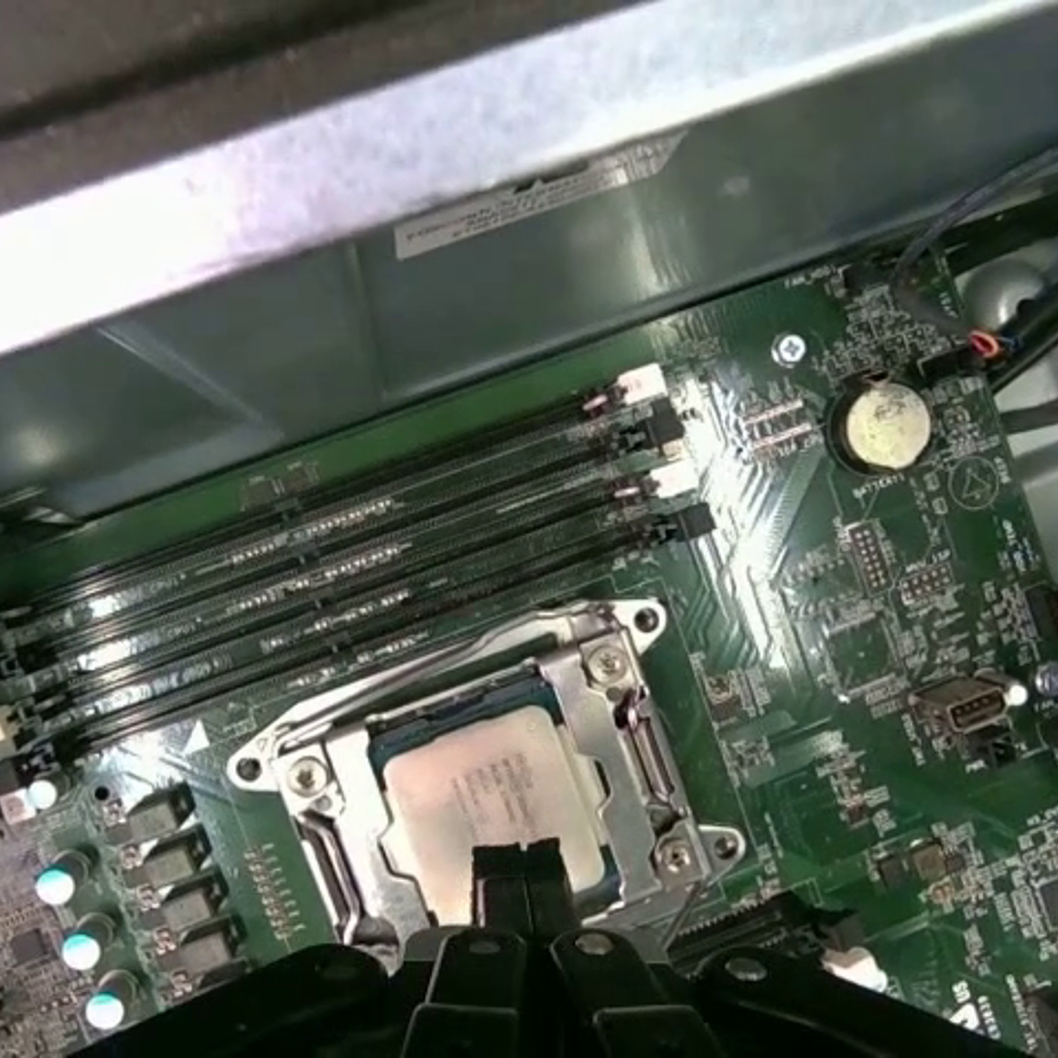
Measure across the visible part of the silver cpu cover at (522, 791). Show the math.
True size ~ 8.2 cm
Opposite edges: (310, 863), (665, 743)
Apparent size = sqrt((665 - 310)**2 + (863 - 743)**2) = 375 px
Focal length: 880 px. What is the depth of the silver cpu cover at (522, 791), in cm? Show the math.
Distance = focal length * true size / apparent size = 880 * 8.2 / 375 = 19.2 cm
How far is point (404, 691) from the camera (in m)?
0.192
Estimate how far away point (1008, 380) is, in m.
0.215
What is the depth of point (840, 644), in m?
0.202
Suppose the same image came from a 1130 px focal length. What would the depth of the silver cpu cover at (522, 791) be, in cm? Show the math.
Distance = focal length * true size / apparent size = 1130 * 8.2 / 375 = 24.7 cm
